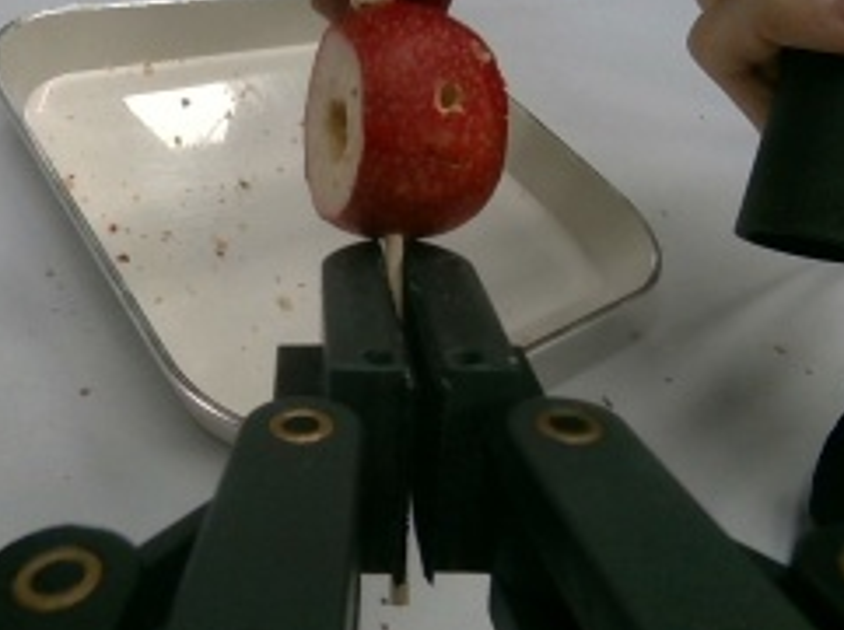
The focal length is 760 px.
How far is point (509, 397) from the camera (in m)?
0.08
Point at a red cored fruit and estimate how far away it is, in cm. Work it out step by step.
Position in the image: (407, 92)
Opposite edges: (406, 5), (406, 236)
Size in pixels = 236 − 5 = 231 px
True size ≈ 2.8 cm
Depth = focal length × true size ÷ size in pixels = 760 × 2.8 ÷ 231 = 9.2 cm
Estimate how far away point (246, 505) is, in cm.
6.0
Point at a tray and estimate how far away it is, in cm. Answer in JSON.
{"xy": [155, 85], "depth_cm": 22.9}
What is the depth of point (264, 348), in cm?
17.0
